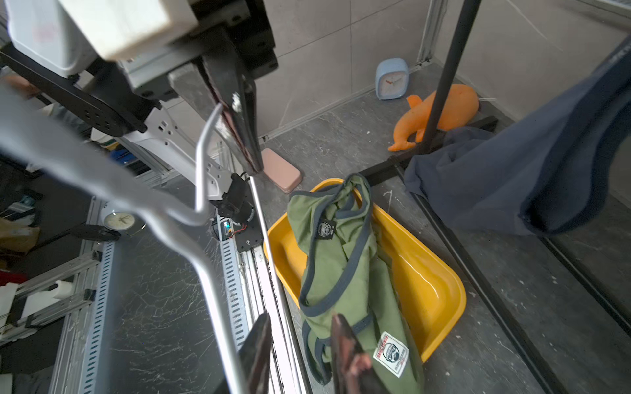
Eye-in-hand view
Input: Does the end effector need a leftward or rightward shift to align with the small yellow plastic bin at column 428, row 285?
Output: Right
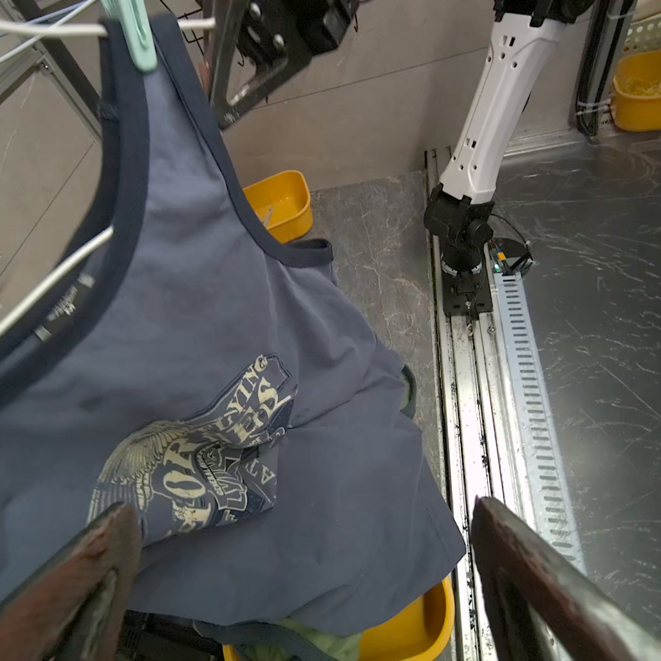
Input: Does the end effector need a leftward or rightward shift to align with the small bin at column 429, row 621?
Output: Right
